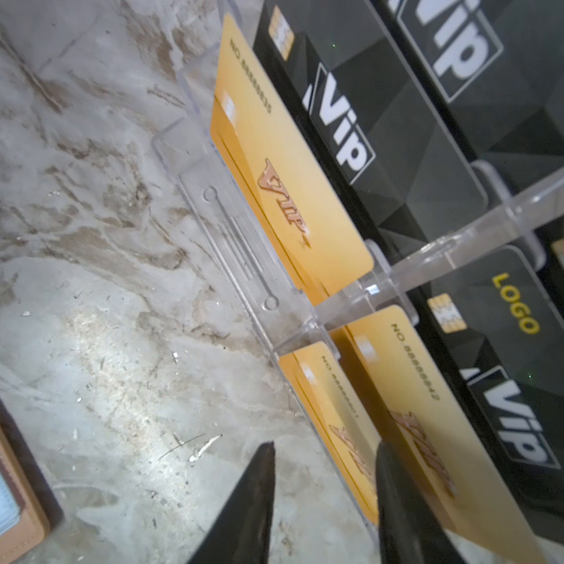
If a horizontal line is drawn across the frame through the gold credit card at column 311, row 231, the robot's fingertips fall below it.
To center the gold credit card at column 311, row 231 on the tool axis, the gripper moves 0.6 cm left and 5.3 cm up.
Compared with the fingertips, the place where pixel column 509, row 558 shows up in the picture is lower.
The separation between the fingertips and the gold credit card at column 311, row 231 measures 6.8 cm.
